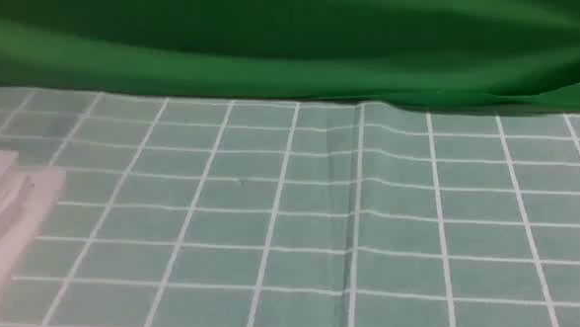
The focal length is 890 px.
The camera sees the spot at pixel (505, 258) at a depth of 44.5 cm.
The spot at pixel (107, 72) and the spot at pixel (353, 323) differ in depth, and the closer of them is the spot at pixel (353, 323).
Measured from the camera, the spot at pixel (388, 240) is 46.0 cm away.
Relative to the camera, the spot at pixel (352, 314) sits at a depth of 40.4 cm.
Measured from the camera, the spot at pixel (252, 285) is 42.3 cm away.
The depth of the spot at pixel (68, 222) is 47.2 cm.
